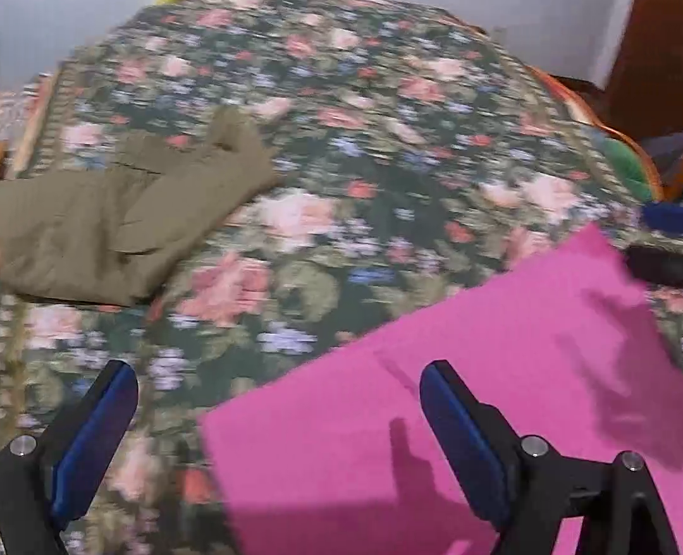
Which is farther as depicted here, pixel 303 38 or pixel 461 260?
pixel 303 38

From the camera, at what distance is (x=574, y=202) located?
0.330 m

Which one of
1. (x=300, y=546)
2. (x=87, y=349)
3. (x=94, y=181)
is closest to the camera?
(x=300, y=546)

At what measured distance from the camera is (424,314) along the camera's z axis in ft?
0.730

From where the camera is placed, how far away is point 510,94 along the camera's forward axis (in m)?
0.453

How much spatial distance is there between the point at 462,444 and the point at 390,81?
0.470 m

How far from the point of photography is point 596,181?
349mm

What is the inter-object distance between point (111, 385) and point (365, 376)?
0.125 meters

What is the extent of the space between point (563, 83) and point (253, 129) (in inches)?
86.99

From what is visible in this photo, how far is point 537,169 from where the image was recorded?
1.164ft

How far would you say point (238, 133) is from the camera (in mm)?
329

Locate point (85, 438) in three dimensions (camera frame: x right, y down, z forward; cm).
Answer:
(-5.4, 3.6, 6.6)

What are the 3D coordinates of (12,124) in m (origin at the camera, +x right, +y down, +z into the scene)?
(-0.629, -0.299, 0.510)

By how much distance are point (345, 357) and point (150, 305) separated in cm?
21.3

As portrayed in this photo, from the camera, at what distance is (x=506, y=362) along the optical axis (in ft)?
0.646

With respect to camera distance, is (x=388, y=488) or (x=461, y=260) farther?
(x=461, y=260)

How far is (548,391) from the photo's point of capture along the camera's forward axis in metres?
0.185

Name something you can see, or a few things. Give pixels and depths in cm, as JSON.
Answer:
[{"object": "flowered bedspread", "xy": [341, 138], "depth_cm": 33.0}, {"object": "pink pants", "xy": [541, 359], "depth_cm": 20.5}]
